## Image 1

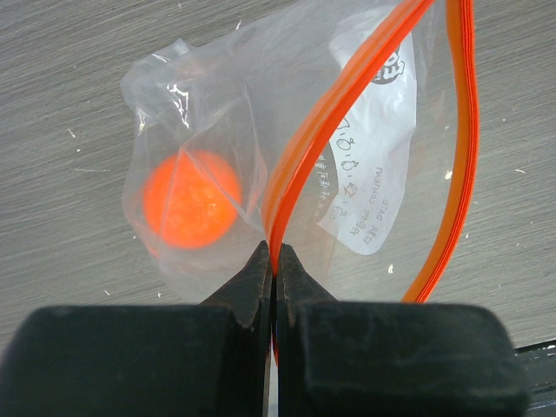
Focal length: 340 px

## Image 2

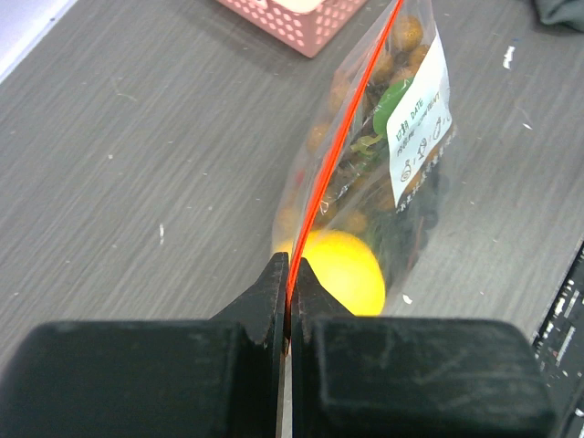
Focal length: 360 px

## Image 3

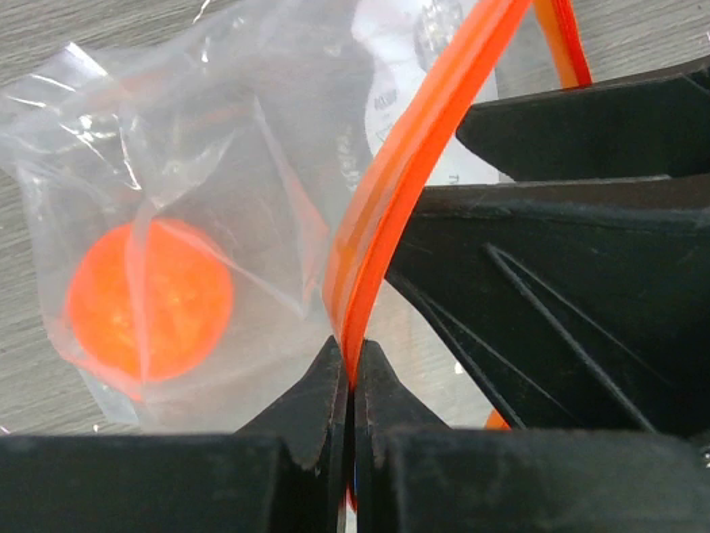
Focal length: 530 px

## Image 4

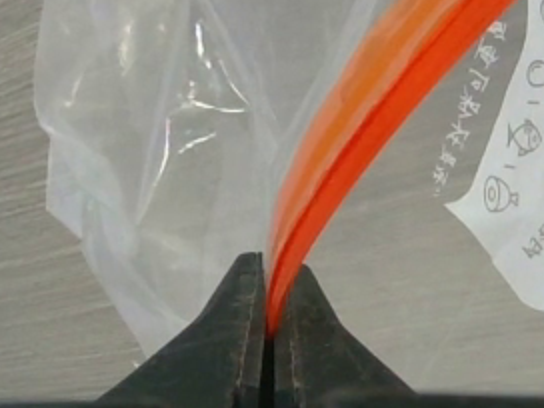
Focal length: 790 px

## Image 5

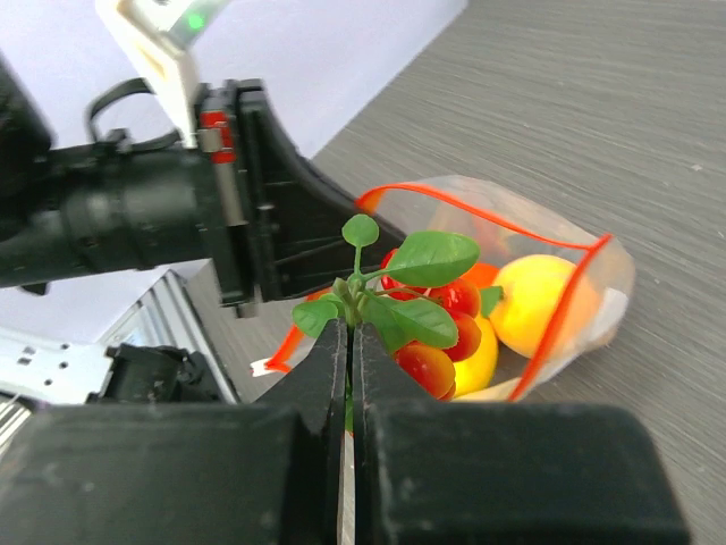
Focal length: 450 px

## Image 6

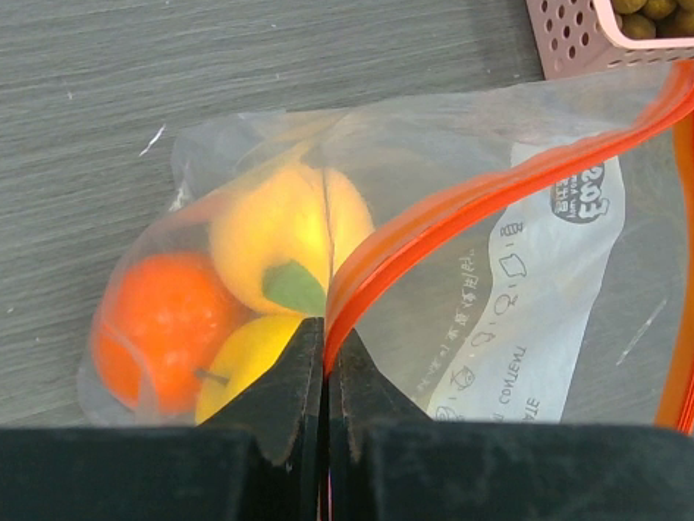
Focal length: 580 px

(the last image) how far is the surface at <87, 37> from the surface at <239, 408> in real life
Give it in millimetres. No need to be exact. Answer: 339 mm
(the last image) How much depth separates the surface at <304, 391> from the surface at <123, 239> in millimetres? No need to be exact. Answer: 236 mm
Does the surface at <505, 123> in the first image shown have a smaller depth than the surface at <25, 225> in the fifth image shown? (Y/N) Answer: N
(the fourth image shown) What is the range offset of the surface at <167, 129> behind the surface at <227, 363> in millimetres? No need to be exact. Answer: 245 mm
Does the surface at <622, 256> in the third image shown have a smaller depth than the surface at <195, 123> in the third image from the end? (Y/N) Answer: Y
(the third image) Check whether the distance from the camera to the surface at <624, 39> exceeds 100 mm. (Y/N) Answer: Y
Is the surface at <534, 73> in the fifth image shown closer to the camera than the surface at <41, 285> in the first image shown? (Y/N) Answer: N
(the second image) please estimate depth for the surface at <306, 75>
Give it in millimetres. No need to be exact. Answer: 434 mm
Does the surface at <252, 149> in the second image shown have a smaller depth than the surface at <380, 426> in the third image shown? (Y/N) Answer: N
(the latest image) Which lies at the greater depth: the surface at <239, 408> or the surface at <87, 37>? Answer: the surface at <87, 37>
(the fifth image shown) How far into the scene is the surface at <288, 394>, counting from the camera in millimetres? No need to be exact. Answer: 85 mm
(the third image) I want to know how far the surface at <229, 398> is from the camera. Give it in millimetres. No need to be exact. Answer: 340 mm
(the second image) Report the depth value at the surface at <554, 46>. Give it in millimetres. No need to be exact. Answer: 412 mm
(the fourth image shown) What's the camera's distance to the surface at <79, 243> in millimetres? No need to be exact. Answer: 381 mm
